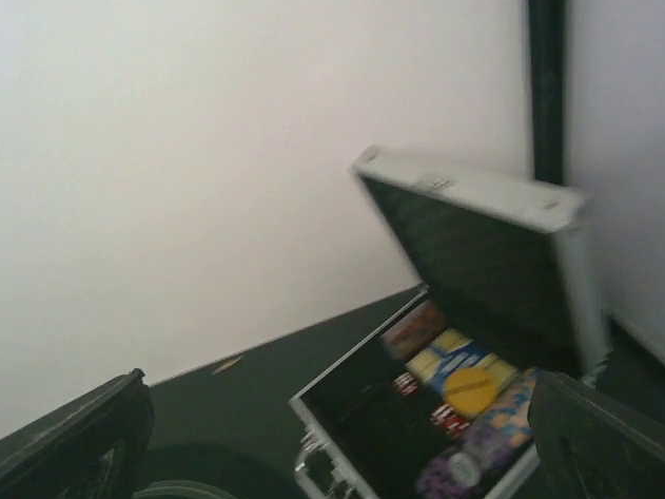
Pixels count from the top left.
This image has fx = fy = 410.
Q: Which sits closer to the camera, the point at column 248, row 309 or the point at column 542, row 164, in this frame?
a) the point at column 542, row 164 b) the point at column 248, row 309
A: a) the point at column 542, row 164
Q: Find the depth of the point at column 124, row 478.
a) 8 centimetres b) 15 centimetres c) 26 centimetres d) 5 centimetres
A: a) 8 centimetres
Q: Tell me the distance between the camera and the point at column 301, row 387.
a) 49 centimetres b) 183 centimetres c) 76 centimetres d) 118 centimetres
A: a) 49 centimetres
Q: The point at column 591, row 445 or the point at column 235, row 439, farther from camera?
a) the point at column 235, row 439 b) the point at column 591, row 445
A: a) the point at column 235, row 439
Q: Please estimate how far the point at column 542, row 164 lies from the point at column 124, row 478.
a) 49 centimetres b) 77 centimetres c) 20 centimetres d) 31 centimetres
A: a) 49 centimetres
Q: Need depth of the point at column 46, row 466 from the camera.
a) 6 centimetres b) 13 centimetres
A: a) 6 centimetres
